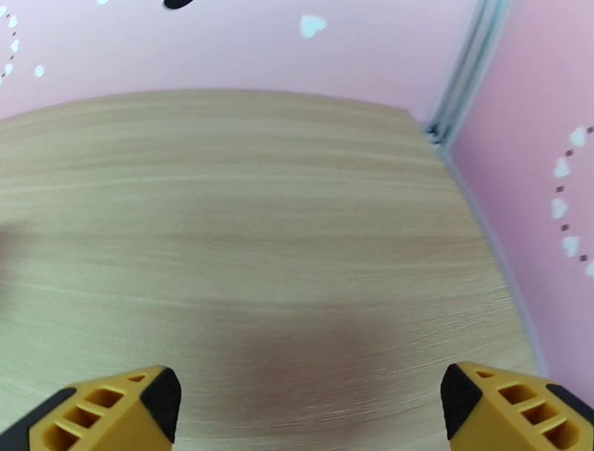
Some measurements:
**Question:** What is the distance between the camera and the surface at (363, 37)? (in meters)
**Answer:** I'd estimate 0.362 meters.

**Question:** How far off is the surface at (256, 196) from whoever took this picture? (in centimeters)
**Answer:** It's about 27.1 centimeters away.

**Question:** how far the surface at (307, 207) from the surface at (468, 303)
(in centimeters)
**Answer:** Straight line: 16.5 centimeters.

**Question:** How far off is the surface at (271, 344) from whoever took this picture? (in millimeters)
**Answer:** Roughly 191 millimeters.

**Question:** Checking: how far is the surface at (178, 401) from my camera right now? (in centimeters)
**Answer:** 9.0 centimeters or so.

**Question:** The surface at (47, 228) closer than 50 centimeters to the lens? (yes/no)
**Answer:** yes

